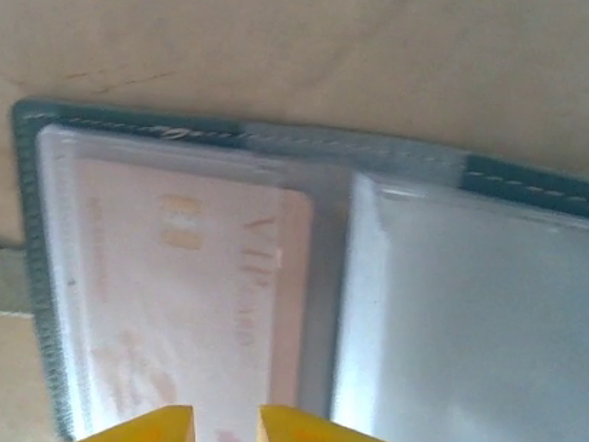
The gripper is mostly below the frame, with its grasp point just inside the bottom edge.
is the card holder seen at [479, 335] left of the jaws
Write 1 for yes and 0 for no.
0
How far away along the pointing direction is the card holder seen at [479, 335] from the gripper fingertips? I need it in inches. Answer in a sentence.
The remaining forward travel before the fingers are even with the card holder seen at [479, 335] is 0.5 inches.
